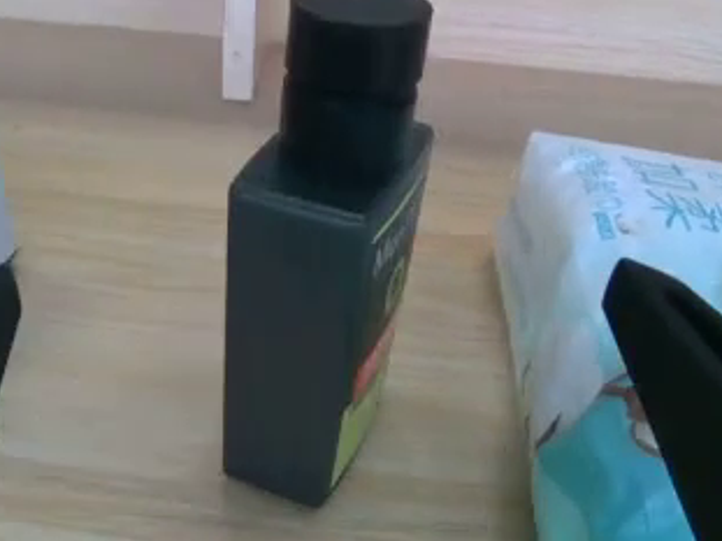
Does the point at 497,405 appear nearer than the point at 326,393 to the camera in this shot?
No

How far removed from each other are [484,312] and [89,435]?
0.522 ft

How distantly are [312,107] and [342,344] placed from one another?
0.056 m

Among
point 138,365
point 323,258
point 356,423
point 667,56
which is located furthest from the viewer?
point 667,56

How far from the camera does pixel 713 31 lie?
504 mm

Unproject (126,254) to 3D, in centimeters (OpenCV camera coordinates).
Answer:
(-9.8, -0.7, 30.9)

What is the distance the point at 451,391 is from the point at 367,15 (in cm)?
15.4

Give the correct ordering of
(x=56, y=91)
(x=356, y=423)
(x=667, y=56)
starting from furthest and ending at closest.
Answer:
(x=667, y=56) > (x=56, y=91) > (x=356, y=423)

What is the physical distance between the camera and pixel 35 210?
330 mm

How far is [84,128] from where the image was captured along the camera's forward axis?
0.397 metres

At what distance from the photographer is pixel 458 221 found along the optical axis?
35.9cm

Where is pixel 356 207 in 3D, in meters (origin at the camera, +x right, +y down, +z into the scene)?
(-0.001, -0.013, 0.163)

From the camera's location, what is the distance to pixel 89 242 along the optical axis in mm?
314

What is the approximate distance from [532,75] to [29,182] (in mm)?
317

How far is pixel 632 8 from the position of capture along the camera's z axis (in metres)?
0.496

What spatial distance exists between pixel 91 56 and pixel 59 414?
0.308 m

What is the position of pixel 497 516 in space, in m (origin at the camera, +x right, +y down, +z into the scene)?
(0.040, 0.073, 0.227)

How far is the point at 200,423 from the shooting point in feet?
0.789

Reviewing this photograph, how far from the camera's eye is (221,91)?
1.463 ft

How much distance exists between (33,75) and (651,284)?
42.1cm

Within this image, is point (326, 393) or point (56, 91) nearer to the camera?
point (326, 393)

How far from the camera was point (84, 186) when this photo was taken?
1.149 ft

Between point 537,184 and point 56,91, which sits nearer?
point 537,184
